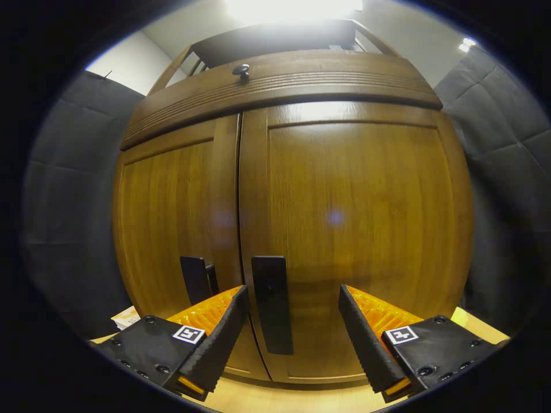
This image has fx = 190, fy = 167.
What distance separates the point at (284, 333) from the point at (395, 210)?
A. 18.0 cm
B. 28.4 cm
A. 18.0 cm
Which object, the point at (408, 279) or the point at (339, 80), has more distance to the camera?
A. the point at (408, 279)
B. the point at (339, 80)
B. the point at (339, 80)
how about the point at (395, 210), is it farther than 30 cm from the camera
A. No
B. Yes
A. No
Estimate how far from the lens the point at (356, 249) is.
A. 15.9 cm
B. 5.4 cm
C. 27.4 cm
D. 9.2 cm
A. 15.9 cm
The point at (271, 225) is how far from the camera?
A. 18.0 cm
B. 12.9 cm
A. 18.0 cm
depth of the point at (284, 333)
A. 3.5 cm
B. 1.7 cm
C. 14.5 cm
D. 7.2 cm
C. 14.5 cm
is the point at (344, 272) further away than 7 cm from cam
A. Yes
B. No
A. Yes
